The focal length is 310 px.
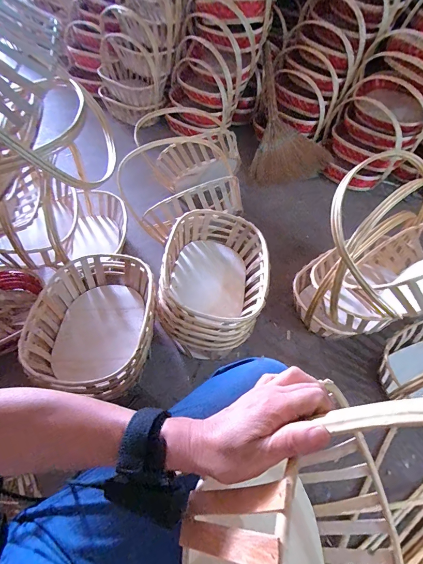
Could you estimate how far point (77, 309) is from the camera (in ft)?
3.010

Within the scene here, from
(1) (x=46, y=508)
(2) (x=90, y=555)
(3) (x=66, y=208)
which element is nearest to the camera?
(2) (x=90, y=555)

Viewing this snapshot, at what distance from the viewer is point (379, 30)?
4.545 ft

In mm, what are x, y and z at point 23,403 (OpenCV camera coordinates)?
(-163, 106, 271)

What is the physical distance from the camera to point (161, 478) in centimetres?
27.8

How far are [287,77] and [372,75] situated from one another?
424 millimetres

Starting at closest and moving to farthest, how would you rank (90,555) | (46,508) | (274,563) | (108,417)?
1. (274,563)
2. (108,417)
3. (90,555)
4. (46,508)

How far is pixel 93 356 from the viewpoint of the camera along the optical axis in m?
0.804

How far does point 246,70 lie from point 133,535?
1.813 m

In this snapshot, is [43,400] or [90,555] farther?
[90,555]

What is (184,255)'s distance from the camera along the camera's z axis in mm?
1000

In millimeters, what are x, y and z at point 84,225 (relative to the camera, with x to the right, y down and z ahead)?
(-543, -239, 1332)

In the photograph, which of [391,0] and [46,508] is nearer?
[46,508]

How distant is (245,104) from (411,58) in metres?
0.813

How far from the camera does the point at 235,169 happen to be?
1.463m

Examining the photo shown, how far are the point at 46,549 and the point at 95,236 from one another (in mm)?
1202

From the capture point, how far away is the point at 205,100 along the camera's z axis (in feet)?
5.310

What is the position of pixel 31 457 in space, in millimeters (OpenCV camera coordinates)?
(-157, 153, 273)

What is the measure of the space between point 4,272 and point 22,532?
839mm

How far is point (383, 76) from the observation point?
4.955 feet

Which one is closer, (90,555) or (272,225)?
(90,555)

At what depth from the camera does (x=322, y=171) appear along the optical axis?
5.205ft

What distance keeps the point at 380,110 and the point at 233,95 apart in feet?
2.411
